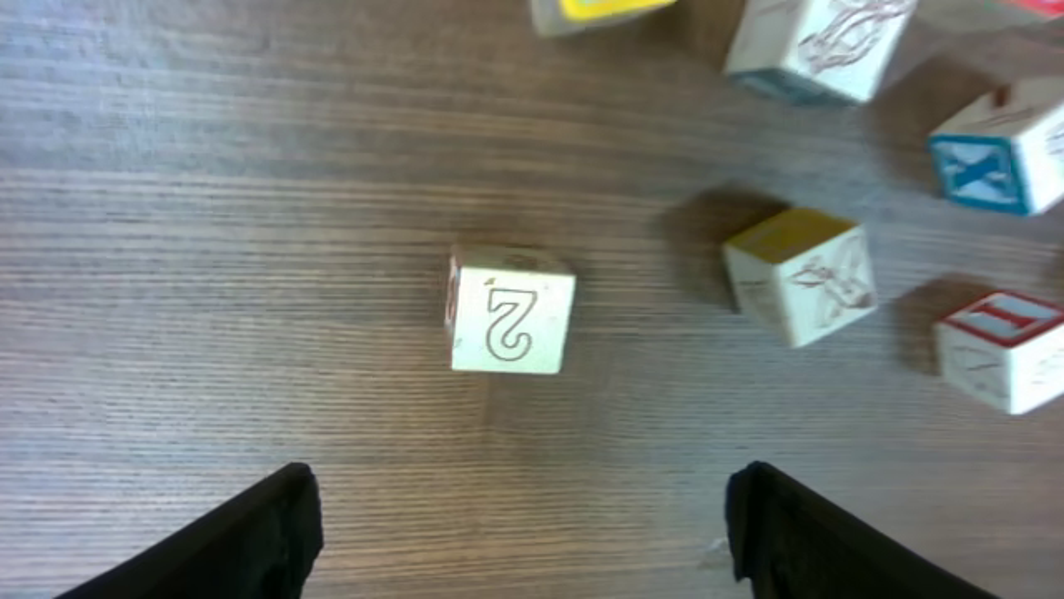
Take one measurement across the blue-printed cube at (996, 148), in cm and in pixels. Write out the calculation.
Real size ~ 3.9 cm
Opposite edges: (996, 90), (996, 210)
Size in the image = 210 - 90 = 120 px
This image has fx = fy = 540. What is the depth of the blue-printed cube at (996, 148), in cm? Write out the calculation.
Distance = focal length * real size / size in the image = 540 * 3.9 / 120 = 17.6 cm
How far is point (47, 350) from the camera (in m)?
0.151
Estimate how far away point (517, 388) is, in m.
0.185
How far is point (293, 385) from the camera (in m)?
0.169
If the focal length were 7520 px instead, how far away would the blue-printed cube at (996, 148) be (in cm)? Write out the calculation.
Distance = focal length * real size / size in the image = 7520 * 3.9 / 120 = 244.4 cm
